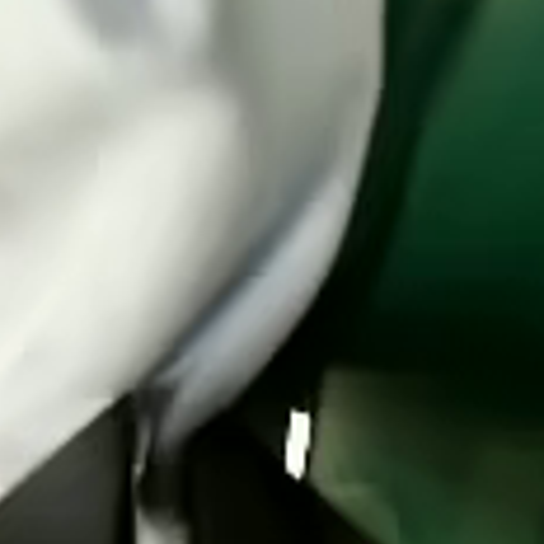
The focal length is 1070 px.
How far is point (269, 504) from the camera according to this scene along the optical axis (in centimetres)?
12.5

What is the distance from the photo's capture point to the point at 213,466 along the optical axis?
5.41 inches

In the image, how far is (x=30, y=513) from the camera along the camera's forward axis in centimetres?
11.9

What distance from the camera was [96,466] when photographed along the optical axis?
0.440ft

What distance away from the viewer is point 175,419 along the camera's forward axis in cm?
15.2
